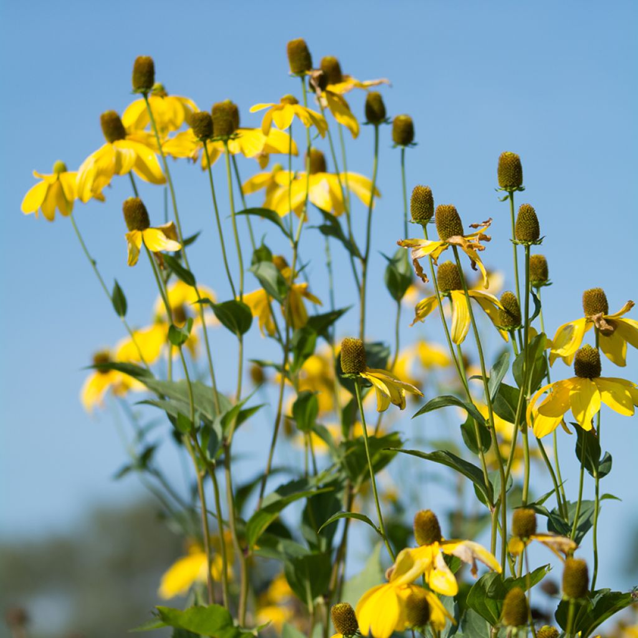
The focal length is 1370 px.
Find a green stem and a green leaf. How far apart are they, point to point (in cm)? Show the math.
Green stem: pixel (371, 469), depth ≈ 104.6 cm
Green leaf: pixel (455, 466), depth ≈ 110.4 cm
Difference across the image ≈ 7.0 cm
Depth difference = 110.4 − 104.6 = 5.8 cm
Straight-line distance = √(difference across the image² + depth difference²) = √(7.0² + 5.8²) = 9.1 cm
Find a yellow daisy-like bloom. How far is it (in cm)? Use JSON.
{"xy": [449, 239], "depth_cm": 111.4}
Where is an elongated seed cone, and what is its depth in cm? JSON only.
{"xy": [514, 608], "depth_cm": 96.4}
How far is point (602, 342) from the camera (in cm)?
120.4
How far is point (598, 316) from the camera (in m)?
1.148
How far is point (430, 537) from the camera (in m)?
1.079
